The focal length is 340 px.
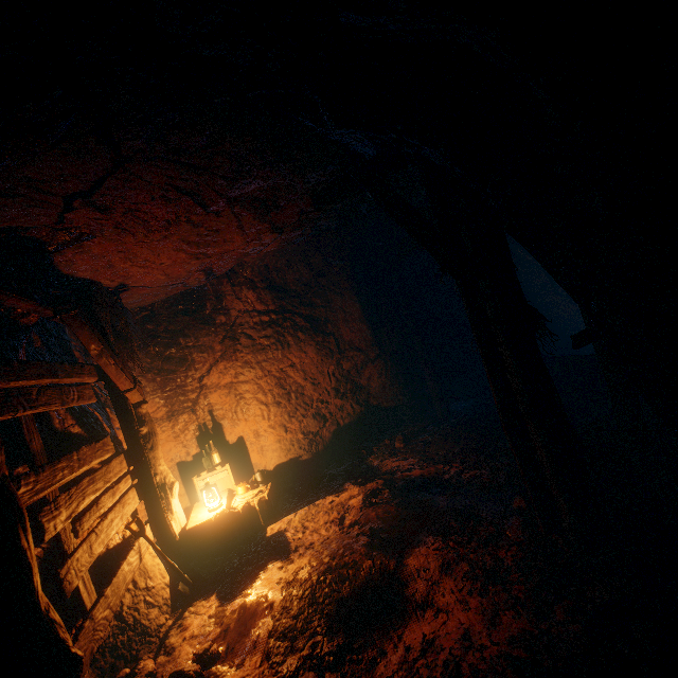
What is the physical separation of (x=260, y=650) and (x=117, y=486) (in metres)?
2.46

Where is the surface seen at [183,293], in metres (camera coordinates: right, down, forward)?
(-3.25, -0.94, 7.11)

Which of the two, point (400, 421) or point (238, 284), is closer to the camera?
point (238, 284)

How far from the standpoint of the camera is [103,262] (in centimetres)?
452

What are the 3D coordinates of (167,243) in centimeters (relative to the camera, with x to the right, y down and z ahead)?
(-233, -131, 462)

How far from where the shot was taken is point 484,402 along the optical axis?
7.99 metres

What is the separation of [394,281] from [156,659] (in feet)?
23.7

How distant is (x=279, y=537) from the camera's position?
496cm

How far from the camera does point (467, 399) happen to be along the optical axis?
8.67m

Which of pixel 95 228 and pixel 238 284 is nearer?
pixel 95 228

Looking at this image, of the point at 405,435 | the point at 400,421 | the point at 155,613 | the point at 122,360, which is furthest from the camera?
the point at 400,421

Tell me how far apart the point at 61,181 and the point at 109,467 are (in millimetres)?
3204

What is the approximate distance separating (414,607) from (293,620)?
1.22m

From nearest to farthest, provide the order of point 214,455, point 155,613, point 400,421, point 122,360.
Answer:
point 155,613 < point 122,360 < point 214,455 < point 400,421

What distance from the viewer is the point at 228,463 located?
630cm

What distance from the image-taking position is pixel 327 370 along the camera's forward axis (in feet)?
25.7

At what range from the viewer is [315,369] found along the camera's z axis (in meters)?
7.69

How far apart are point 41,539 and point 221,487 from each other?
3.78 metres

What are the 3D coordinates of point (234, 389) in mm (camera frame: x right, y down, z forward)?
(-2191, 1056, 7117)

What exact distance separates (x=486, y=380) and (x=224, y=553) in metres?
6.98

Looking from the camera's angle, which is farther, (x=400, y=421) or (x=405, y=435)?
(x=400, y=421)

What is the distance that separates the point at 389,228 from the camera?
6.94m

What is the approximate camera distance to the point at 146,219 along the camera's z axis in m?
3.66
